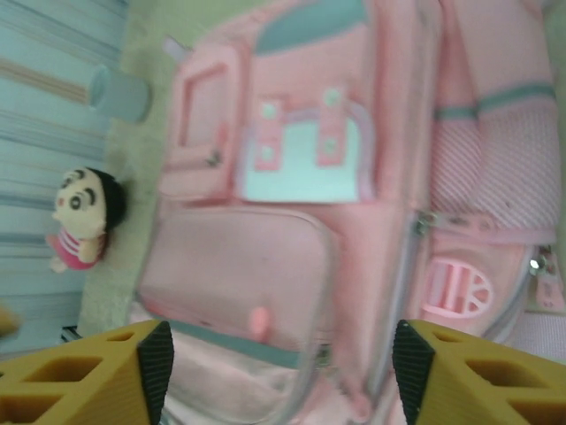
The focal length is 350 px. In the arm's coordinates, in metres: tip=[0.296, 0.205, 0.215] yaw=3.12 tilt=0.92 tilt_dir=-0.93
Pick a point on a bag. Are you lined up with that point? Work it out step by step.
Bag: at (292, 203)
Spot straight below the gripper: (438, 310)
Gap right in the image ~ -0.088 m
Gap up in the image ~ 0.071 m
Image right, in the arm's axes = (cos(yaw), sin(yaw)) = (cos(3.12), sin(3.12)) = (-1.000, 0.022)
Image up, in the arm's axes = (-sin(yaw), cos(yaw)) = (-0.022, -1.000)
Move = gap right * image right + gap up * image up = -0.088 * (-1.000, 0.022) + 0.071 * (-0.022, -1.000) = (0.086, -0.073) m
Goal = tip + move = (0.296, 0.205) + (0.086, -0.073) = (0.382, 0.132) m
Length of the move = sqrt(0.086**2 + (-0.073)**2) = 0.113 m
Lined up (within 0.02 m)? 0.113 >= 0.02, so no
